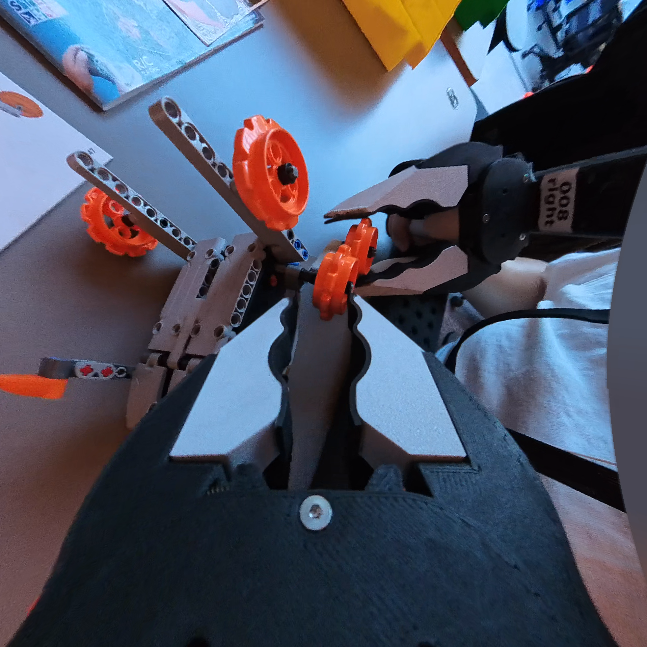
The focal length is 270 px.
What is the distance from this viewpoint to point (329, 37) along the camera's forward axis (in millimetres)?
302

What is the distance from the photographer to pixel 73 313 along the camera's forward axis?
15.4cm

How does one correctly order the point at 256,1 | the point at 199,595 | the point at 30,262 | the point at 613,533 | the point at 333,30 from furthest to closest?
the point at 333,30, the point at 256,1, the point at 613,533, the point at 30,262, the point at 199,595

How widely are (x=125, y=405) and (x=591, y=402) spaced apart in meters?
0.323

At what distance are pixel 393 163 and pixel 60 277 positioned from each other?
13.74 inches

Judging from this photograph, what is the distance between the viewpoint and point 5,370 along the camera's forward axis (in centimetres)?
13.7

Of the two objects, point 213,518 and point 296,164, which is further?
point 296,164

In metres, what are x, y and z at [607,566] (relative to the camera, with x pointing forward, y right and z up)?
(0.164, 0.172, -0.146)

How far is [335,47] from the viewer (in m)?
0.305

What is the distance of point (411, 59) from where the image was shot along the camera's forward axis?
33.0 centimetres

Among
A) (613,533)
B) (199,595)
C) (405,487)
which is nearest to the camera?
(199,595)

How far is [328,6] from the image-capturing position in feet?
1.002

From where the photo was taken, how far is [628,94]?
0.492 m

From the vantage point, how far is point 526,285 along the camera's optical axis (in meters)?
0.346

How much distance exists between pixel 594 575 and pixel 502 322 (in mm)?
204

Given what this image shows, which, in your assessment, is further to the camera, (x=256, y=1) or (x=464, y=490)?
(x=256, y=1)

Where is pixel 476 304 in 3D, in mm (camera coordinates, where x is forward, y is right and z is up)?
(381, 216, 27)

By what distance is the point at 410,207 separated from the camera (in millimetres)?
173

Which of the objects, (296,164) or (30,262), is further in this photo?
(30,262)

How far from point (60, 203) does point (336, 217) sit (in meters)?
0.159

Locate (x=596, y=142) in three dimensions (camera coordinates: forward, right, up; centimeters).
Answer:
(56.7, 57.3, 37.9)

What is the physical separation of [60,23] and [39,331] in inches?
7.22

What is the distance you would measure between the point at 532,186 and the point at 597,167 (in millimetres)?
46
